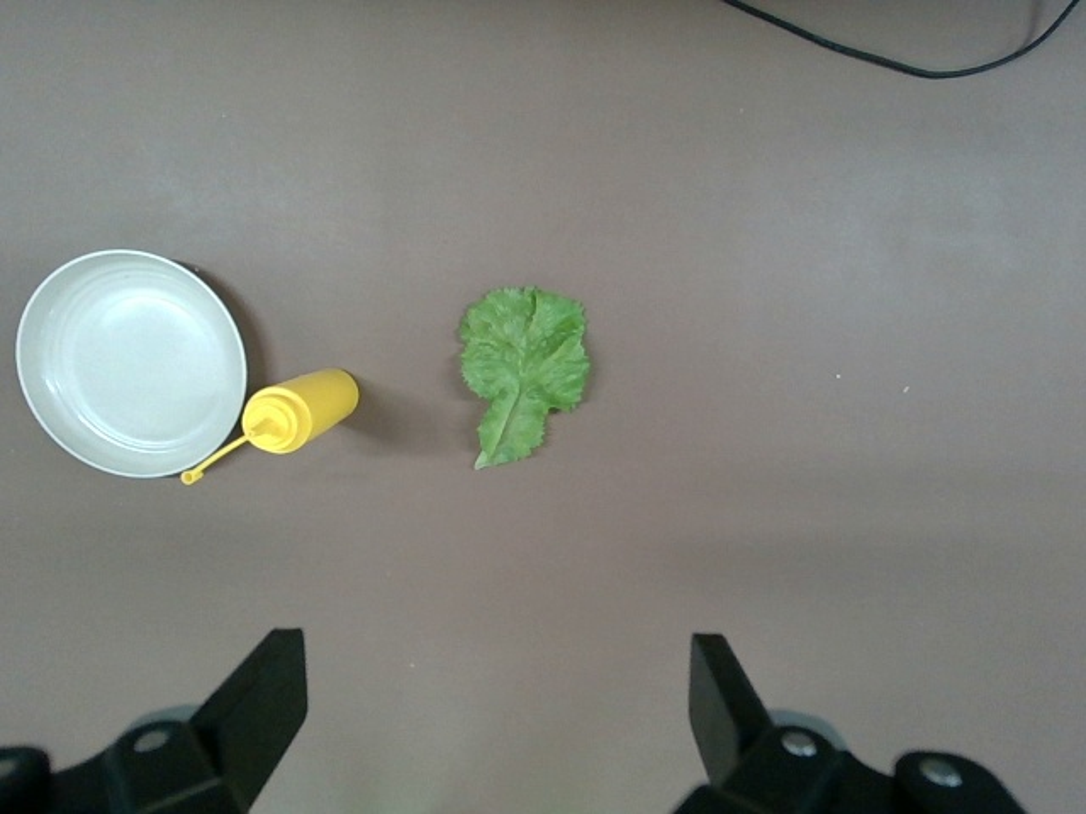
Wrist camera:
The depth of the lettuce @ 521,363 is 57 centimeters.
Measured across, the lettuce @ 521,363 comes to 11 centimeters.
